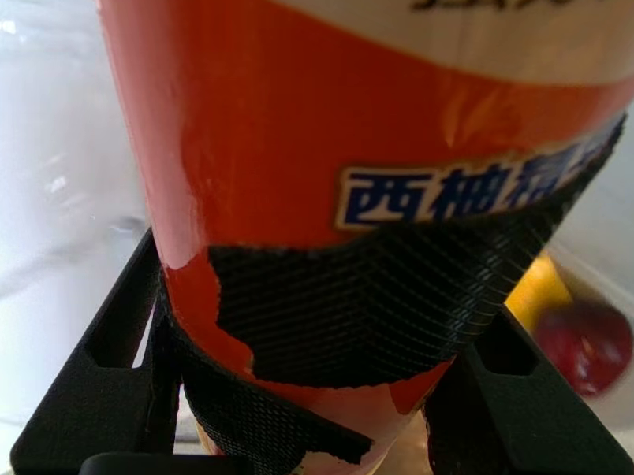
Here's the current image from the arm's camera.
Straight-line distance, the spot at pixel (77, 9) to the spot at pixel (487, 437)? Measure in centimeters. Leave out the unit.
37.9
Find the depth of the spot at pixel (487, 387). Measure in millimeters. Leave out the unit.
89
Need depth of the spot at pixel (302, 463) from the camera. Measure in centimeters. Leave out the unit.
9.4
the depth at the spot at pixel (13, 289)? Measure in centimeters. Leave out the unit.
43.3
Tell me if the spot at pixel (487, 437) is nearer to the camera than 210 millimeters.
Yep
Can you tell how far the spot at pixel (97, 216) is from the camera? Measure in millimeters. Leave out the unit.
430
